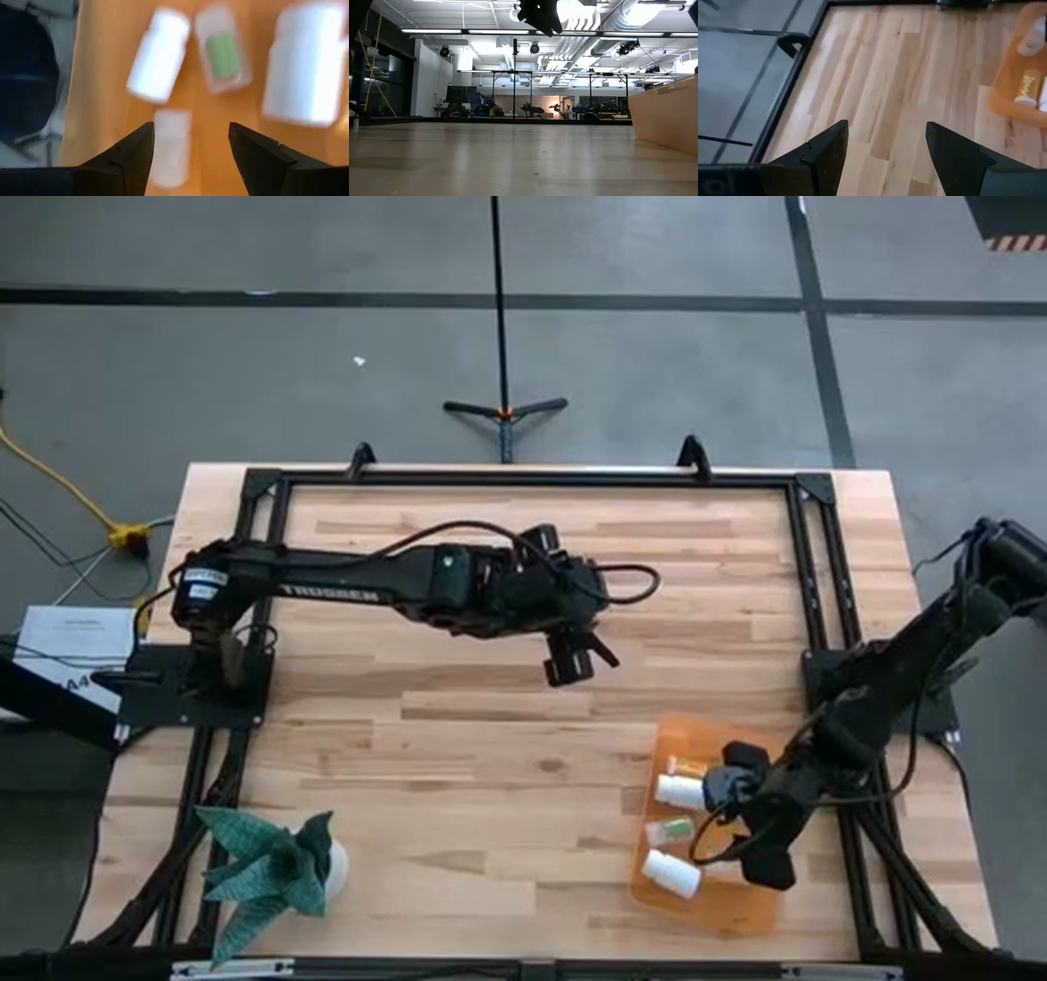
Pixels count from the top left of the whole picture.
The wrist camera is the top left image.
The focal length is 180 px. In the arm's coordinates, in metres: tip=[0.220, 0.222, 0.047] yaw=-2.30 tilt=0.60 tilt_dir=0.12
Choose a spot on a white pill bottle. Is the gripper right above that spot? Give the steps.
White pill bottle: at (159, 54)
Spot straight below the gripper: (216, 120)
Offset right in the picture ≈ -0.037 m
Offset up in the picture ≈ 0.054 m
Picture right, in the arm's axes = (cos(yaw), sin(yaw)) = (cos(-2.30), sin(-2.30)) = (-0.666, -0.746)
Picture up, in the arm's axes = (-sin(yaw), cos(yaw)) = (0.746, -0.666)
Move = offset right * picture right + offset up * picture up = -0.037 * (-0.666, -0.746) + 0.054 * (0.746, -0.666) = (0.065, -0.008) m
Goal = tip + move = (0.220, 0.222) + (0.065, -0.008) = (0.285, 0.214) m
Length of the move = sqrt(0.065^2 + (-0.008)^2) = 0.065 m
Lined up (within 0.02 m)? 0.065 >= 0.02, so no
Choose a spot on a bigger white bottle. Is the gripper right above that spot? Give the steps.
Bigger white bottle: at (305, 65)
Spot straight below the gripper: (216, 120)
Offset right in the picture ≈ 0.059 m
Offset up in the picture ≈ 0.036 m
Picture right, in the arm's axes = (cos(yaw), sin(yaw)) = (cos(-2.30), sin(-2.30)) = (-0.666, -0.746)
Picture up, in the arm's axes = (-sin(yaw), cos(yaw)) = (0.746, -0.666)
Move = offset right * picture right + offset up * picture up = 0.059 * (-0.666, -0.746) + 0.036 * (0.746, -0.666) = (-0.012, -0.068) m
Goal = tip + move = (0.220, 0.222) + (-0.012, -0.068) = (0.208, 0.154) m
Length of the move = sqrt((-0.012)^2 + (-0.068)^2) = 0.069 m
Lined up (within 0.02 m)? 0.069 >= 0.02, so no
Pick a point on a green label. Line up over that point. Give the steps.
Green label: at (223, 54)
Spot straight below the gripper: (216, 120)
Offset right in the picture ≈ 0.012 m
Offset up in the picture ≈ 0.050 m
Picture right, in the arm's axes = (cos(yaw), sin(yaw)) = (cos(-2.30), sin(-2.30)) = (-0.666, -0.746)
Picture up, in the arm's axes = (-sin(yaw), cos(yaw)) = (0.746, -0.666)
Move = offset right * picture right + offset up * picture up = 0.012 * (-0.666, -0.746) + 0.050 * (0.746, -0.666) = (0.029, -0.042) m
Goal = tip + move = (0.220, 0.222) + (0.029, -0.042) = (0.249, 0.180) m
Length of the move = sqrt(0.029^2 + (-0.042)^2) = 0.051 m
Lined up before moving (within 0.02 m)? 0.051 >= 0.02, so no
